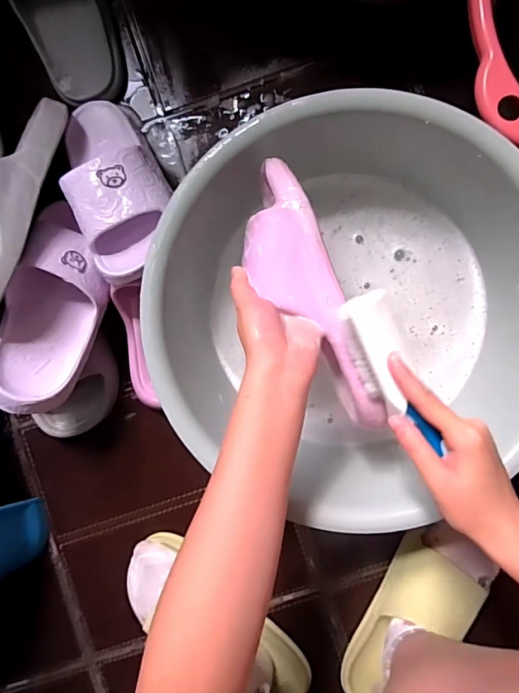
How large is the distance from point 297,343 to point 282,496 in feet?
0.369

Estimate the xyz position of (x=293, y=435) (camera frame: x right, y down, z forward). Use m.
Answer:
(0.027, 0.065, 0.336)

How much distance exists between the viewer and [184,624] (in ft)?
1.002

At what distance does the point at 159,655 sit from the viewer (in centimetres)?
30.6

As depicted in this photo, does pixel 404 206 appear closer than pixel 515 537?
No

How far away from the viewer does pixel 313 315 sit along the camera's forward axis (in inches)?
14.54

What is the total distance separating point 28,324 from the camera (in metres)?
0.474

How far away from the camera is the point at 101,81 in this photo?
53.1cm

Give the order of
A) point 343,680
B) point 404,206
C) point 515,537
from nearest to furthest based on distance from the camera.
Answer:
point 515,537 < point 404,206 < point 343,680

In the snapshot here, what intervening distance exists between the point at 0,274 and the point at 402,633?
530 mm

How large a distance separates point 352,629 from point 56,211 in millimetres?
610

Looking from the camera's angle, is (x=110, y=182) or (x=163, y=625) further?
(x=110, y=182)

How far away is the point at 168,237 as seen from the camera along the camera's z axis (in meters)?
0.406

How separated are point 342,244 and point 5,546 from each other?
517mm

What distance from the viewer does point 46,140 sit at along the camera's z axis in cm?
46.8

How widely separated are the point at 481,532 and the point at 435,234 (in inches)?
12.52

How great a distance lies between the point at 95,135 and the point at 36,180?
0.109m

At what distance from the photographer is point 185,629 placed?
0.994 ft

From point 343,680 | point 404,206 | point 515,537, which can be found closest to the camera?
point 515,537

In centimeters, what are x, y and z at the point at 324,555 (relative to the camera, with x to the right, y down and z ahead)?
(10.1, 31.1, 69.3)

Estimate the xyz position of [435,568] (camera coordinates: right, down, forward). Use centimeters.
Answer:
(19.5, 24.1, 49.8)

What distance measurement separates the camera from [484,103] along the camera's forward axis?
0.372 metres

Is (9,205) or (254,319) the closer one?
(254,319)
